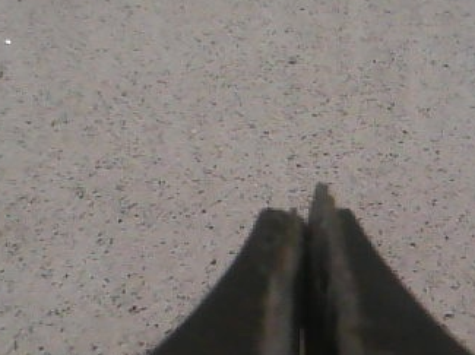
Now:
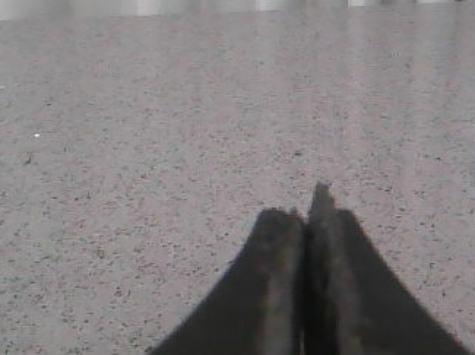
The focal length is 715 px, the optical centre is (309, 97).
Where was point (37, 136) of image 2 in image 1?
[8, 43]
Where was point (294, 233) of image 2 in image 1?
on the gripper
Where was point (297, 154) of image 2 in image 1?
[291, 62]
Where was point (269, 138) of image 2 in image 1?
[261, 40]
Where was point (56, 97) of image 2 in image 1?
out of view
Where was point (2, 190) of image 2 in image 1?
out of view
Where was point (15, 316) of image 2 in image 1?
out of view
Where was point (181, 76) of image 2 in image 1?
out of view
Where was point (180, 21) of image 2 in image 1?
out of view
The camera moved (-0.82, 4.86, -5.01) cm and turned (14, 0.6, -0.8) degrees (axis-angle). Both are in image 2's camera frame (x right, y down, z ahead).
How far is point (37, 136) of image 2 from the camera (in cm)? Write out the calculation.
Match in image 1: (8, 43)
Lens distortion: small
Without the rotation = (8, 43) rotated by (-14, -0.6, 0.8) degrees = (-5, 215)
Parallax in y = 215 - 136 = 79 px
Pixels from centre = 215 - 97 = 118 px
Depth = (focal length * move down - pixels from centre * move ahead) / parallax = (715 * 4.86 - 118 * (-5.01)) / 79 = (3474.9 - (-591.18)) / 79 = 4066.08 / 79 = 51.5 cm
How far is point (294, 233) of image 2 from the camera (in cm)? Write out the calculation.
Match in image 1: it moves with the camera, so can't triangulate
Depth by eye: about 11.0 cm
